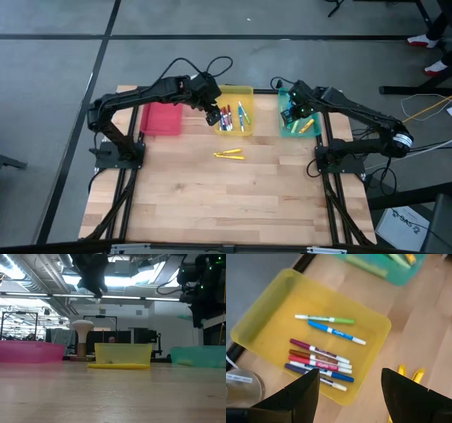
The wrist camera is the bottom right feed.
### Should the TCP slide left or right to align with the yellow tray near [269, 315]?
left

